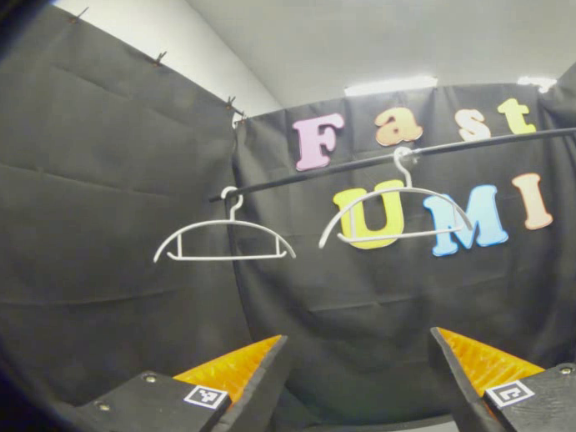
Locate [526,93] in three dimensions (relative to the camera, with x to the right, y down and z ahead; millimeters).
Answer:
(1389, -859, 956)

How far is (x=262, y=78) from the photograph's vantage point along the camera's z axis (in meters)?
2.806

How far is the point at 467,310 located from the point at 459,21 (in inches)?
107.87

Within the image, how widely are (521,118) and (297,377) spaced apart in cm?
200.5

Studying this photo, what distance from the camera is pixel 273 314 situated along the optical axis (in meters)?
1.210

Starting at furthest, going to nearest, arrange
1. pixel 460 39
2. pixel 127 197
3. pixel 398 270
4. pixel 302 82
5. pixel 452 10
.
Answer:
pixel 302 82 > pixel 460 39 > pixel 452 10 > pixel 398 270 > pixel 127 197

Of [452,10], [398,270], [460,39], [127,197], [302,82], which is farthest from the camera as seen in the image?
[302,82]

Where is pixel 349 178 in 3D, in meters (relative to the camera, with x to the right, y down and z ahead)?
(0.317, -0.219, 1.341)

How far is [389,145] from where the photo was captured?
1.294 meters

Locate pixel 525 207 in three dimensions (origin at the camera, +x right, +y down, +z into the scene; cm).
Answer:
(112.5, -3.2, 90.3)

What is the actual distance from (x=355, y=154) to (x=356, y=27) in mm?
1779

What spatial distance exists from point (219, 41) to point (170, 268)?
235.1 centimetres

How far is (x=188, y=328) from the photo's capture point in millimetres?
944

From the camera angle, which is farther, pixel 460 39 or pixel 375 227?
pixel 460 39

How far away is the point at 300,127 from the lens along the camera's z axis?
151.3cm

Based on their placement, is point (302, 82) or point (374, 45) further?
point (302, 82)

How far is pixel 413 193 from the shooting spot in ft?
3.941

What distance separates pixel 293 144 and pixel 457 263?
44.85 inches

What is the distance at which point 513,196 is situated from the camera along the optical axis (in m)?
0.941

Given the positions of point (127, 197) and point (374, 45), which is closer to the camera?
point (127, 197)

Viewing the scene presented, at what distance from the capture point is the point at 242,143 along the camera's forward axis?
1.637 meters

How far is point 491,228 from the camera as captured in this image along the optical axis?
38.13 inches

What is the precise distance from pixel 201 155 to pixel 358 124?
35.27 inches
